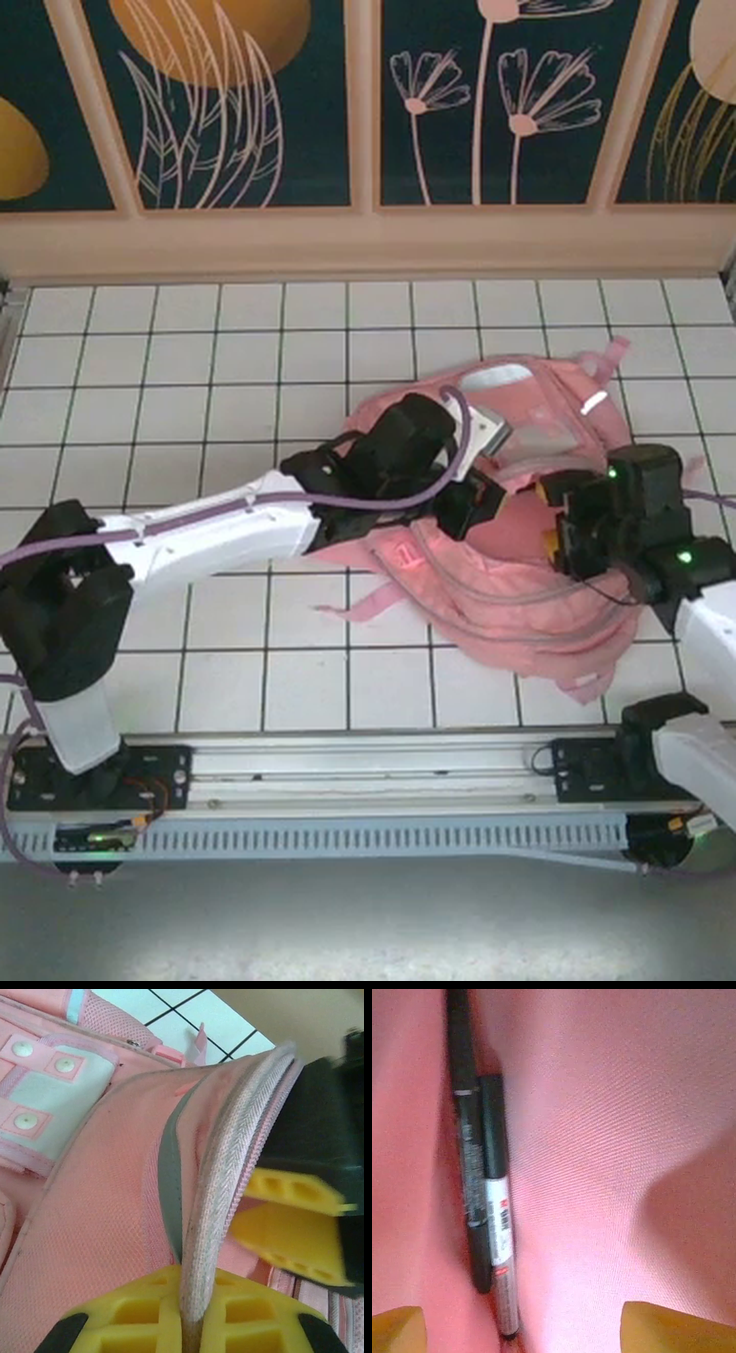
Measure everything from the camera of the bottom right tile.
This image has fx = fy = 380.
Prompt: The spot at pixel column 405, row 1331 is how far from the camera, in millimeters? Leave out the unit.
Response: 76

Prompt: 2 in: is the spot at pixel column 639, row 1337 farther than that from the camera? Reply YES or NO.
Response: YES

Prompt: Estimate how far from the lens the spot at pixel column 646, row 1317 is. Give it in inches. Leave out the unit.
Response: 3.2

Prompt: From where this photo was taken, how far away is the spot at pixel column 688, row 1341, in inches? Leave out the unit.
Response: 2.8

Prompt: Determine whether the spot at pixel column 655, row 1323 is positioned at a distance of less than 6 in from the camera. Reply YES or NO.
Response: YES

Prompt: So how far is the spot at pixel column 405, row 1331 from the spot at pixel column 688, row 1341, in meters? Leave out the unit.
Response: 0.057

